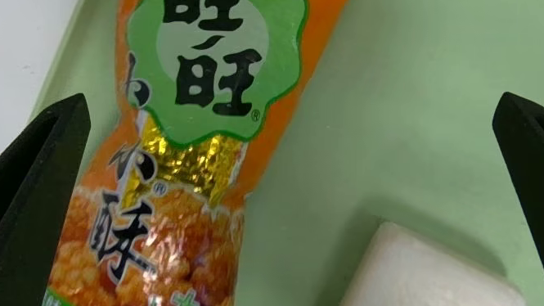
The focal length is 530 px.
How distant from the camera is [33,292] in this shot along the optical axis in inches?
3.43

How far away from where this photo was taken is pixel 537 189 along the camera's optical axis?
0.102 m

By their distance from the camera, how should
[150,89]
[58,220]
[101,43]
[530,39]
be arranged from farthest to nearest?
[101,43] → [530,39] → [150,89] → [58,220]

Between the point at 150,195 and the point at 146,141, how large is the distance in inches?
0.73

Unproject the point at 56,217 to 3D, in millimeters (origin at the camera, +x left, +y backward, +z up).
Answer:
(41, -99, -12)

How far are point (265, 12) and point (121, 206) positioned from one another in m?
0.085

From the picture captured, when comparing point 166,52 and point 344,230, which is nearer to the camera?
point 166,52

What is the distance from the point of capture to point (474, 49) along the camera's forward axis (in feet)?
0.729

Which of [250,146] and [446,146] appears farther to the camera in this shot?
[446,146]

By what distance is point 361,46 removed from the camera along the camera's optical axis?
0.227 m

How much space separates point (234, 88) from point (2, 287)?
118 mm

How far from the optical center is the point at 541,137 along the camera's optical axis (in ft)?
0.331

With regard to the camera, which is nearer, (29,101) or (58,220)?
(58,220)

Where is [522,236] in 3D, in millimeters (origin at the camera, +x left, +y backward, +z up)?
(-102, -224, -34)

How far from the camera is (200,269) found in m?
0.188

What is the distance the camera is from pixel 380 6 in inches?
8.87

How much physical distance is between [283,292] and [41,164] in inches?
6.38

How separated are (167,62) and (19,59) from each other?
0.107 meters

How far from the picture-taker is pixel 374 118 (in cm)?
22.8

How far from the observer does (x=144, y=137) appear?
181mm

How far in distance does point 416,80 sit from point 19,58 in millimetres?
184

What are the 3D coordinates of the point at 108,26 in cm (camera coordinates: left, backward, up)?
(7.6, -23.9, 5.8)

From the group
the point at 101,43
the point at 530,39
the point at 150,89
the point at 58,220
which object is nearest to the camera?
the point at 58,220
